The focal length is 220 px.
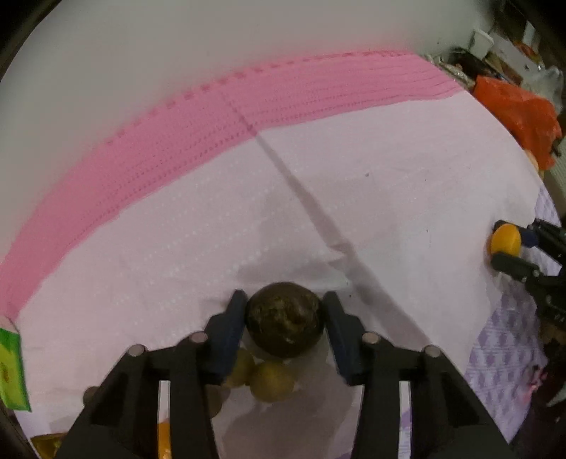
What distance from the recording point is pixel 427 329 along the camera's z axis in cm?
10.8

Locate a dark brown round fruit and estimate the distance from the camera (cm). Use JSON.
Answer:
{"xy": [284, 322], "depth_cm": 9.5}

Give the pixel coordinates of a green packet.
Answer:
(10, 370)

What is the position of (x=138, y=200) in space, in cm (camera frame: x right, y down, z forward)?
(-12.1, -3.2, 14.9)

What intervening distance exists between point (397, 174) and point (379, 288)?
0.096 metres

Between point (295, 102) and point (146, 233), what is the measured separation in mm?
183

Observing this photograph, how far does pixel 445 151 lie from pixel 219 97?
10.12 inches

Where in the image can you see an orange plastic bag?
(515, 112)

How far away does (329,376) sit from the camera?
0.336ft

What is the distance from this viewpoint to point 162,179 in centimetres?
15.6

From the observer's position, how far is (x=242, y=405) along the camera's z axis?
0.313ft

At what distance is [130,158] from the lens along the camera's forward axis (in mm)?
169

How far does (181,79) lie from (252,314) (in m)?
0.278

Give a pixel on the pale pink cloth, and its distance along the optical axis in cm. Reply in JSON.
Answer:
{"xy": [390, 197], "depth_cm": 14.6}

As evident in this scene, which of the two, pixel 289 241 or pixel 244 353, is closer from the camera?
pixel 244 353

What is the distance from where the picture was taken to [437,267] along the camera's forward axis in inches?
4.91

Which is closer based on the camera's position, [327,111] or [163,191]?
[163,191]

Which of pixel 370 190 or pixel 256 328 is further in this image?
pixel 370 190

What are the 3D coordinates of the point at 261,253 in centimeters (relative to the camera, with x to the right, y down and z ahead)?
(-1.3, 0.9, 13.1)

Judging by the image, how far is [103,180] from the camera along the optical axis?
0.161 m

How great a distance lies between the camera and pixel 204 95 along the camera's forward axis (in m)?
0.203
